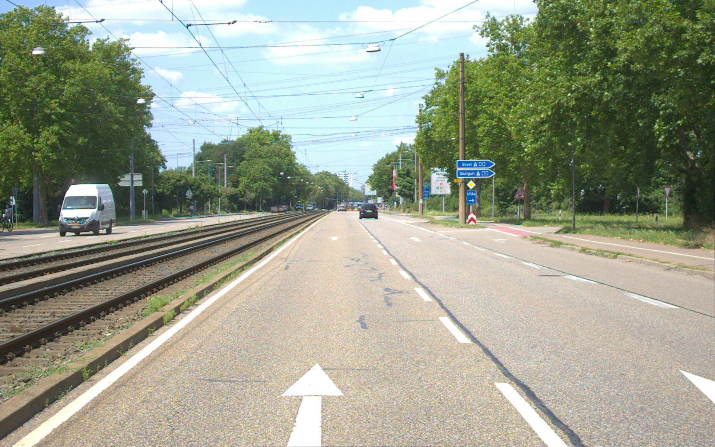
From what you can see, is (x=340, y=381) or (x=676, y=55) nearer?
(x=340, y=381)

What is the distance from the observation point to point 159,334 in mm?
14072

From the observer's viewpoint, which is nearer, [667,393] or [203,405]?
[203,405]

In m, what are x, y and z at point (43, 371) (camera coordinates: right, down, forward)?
(-2.69, 1.31, 11.00)

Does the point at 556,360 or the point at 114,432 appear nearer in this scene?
the point at 114,432

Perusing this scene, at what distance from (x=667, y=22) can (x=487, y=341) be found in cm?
2558

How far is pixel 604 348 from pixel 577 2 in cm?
3964

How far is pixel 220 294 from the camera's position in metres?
20.4

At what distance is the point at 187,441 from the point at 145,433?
1.16ft

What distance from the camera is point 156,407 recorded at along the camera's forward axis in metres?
9.56

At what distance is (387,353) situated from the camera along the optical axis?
13.0 meters

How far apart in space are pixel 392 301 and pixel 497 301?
177 centimetres

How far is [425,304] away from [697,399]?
9246 millimetres

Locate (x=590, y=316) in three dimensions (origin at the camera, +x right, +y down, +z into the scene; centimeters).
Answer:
(329, 135, 1778)

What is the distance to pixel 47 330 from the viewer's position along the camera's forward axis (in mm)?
15483

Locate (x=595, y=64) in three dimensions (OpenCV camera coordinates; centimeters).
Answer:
(975, -623, 5185)

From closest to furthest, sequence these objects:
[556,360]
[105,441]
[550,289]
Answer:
[105,441] → [556,360] → [550,289]

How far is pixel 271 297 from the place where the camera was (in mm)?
20048

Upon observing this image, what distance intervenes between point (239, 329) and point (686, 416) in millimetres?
7000

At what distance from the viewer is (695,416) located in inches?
371

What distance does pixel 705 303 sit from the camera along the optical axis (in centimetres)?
1996

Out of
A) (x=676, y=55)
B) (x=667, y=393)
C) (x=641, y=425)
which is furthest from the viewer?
(x=676, y=55)

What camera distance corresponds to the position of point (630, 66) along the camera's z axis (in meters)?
43.8
